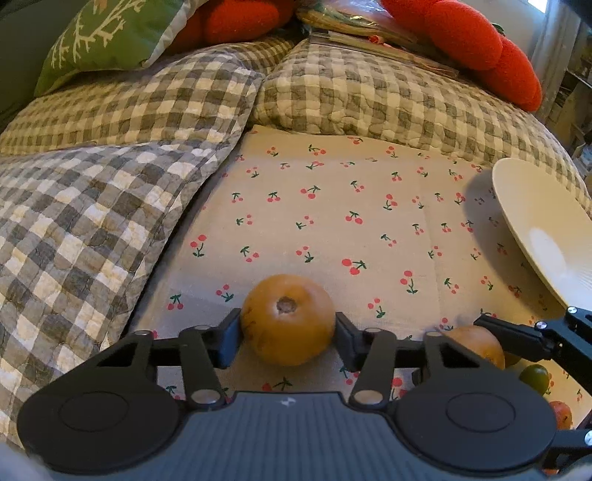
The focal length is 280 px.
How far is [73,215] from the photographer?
140 millimetres

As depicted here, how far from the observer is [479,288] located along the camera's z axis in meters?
0.180

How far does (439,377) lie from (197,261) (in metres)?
0.168

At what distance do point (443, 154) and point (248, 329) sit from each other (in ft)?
0.941

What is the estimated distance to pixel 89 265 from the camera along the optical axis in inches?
5.28

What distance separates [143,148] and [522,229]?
0.356 metres

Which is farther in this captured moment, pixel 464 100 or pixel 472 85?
pixel 472 85

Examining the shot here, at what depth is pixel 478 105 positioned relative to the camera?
0.256 meters

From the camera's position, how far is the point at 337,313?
138mm

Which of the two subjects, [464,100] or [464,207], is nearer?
[464,207]

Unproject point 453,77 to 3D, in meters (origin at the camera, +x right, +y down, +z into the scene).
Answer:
(0.261, -0.278, 0.307)

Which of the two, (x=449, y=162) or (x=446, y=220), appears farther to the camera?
(x=449, y=162)

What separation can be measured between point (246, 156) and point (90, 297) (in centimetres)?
19.1

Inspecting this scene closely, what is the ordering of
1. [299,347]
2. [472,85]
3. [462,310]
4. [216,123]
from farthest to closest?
[472,85] > [216,123] > [462,310] > [299,347]

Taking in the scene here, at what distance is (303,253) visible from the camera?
0.196m

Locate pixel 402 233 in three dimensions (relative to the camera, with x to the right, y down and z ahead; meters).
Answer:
(0.093, -0.016, 0.208)

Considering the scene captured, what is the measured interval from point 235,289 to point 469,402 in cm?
15.1

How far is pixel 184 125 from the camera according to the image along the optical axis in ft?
0.739

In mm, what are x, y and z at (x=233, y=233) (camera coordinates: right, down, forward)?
(-40, -15, 204)

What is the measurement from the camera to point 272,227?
20.8cm

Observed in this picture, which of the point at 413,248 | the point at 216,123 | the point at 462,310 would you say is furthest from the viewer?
the point at 216,123

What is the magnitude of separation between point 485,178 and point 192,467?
1.155 feet

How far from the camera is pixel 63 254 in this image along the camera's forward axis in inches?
5.01
